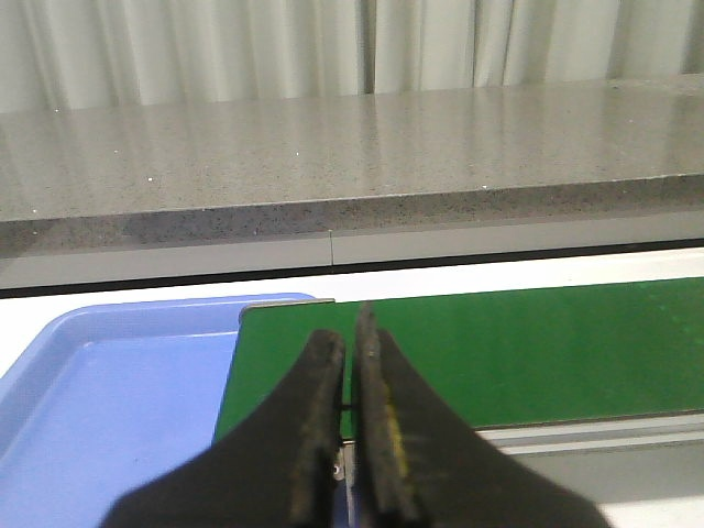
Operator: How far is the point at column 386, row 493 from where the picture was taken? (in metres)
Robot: 0.07 m
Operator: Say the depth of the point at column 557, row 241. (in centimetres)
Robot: 63 cm
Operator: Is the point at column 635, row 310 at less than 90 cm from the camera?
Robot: Yep
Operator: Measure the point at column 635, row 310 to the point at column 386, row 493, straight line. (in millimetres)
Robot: 397 mm
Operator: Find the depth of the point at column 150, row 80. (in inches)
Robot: 46 in
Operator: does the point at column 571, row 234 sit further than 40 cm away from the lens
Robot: Yep
